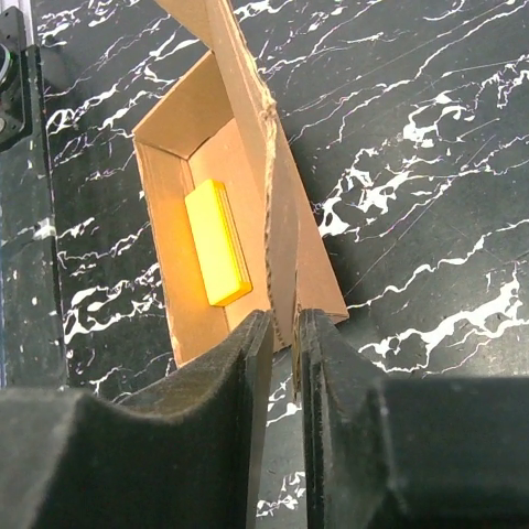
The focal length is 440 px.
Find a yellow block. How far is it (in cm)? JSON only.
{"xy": [222, 261], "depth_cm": 29.5}
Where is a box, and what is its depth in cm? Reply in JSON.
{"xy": [214, 127], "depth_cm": 32.6}
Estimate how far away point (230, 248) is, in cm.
29.7
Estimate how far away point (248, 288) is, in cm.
29.3
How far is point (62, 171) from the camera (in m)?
0.41
